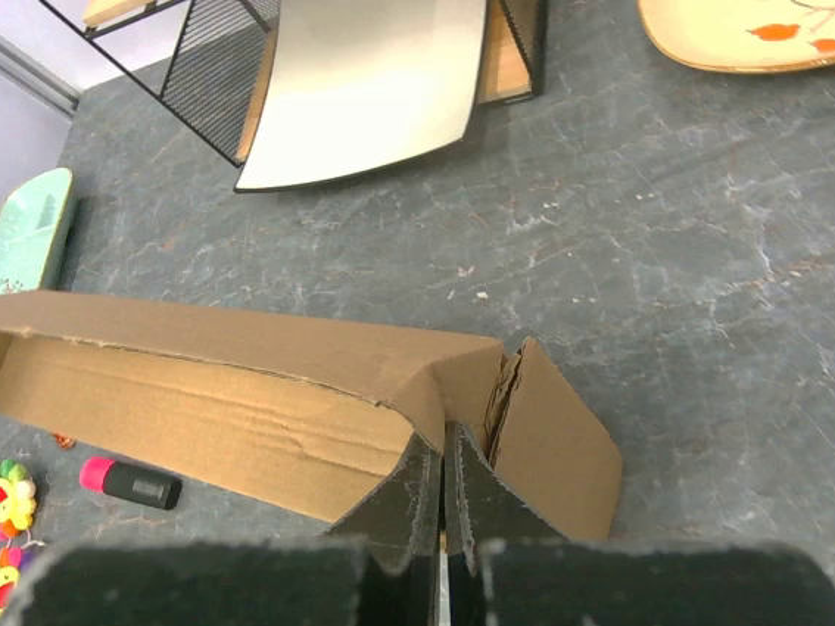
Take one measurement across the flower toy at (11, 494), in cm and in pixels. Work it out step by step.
Physical size: about 6.9 cm
Edge pixels: (11, 460), (11, 538)
Apparent size = 538 - 460 = 78 px
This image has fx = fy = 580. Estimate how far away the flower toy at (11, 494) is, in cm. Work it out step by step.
Depth = focal length * physical size / apparent size = 580 * 6.9 / 78 = 51.3 cm
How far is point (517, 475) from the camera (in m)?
0.179
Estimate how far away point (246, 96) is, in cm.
58.1
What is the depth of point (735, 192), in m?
0.335
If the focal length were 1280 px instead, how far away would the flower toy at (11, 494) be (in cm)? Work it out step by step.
Depth = focal length * physical size / apparent size = 1280 * 6.9 / 78 = 113.2 cm
